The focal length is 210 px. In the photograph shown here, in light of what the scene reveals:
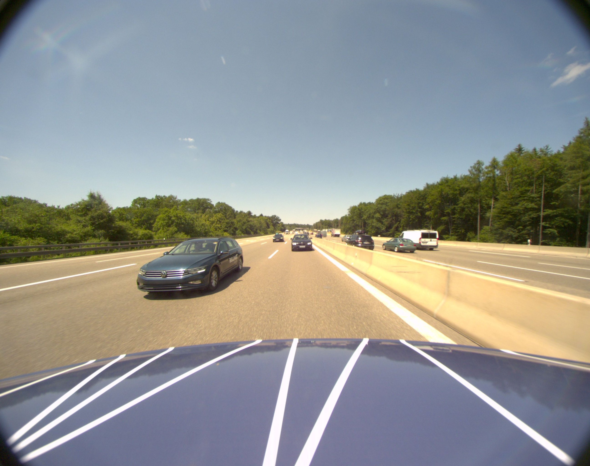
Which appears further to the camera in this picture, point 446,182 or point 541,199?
point 446,182

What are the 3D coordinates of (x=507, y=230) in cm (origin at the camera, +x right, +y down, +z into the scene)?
(4755, -118, 4659)

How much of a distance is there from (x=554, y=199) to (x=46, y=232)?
85.5 m

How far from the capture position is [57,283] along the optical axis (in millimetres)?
7875

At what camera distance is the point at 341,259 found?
10.9 meters

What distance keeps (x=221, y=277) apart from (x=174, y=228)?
140 feet

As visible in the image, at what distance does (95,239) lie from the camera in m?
24.8

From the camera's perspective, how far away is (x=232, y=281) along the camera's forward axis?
24.3ft

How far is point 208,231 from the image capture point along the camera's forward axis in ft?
180

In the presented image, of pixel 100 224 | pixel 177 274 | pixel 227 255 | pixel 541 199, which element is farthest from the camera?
pixel 541 199

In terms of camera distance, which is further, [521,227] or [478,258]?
[521,227]

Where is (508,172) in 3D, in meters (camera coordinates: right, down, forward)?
(49.84, -14.85, 48.72)

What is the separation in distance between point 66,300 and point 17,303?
115 cm

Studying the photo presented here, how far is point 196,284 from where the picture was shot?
5058mm

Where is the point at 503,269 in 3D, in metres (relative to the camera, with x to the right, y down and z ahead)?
(11.16, 1.82, 11.16)

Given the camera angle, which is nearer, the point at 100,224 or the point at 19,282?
the point at 19,282

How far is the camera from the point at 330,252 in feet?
47.6

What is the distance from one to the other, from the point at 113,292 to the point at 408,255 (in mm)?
18685

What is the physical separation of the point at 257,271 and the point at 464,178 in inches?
3342

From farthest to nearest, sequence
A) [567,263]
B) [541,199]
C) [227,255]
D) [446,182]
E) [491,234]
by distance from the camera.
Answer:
1. [446,182]
2. [491,234]
3. [541,199]
4. [567,263]
5. [227,255]

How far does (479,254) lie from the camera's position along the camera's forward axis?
65.7 feet

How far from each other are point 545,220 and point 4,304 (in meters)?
75.9

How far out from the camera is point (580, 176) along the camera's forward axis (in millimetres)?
35644
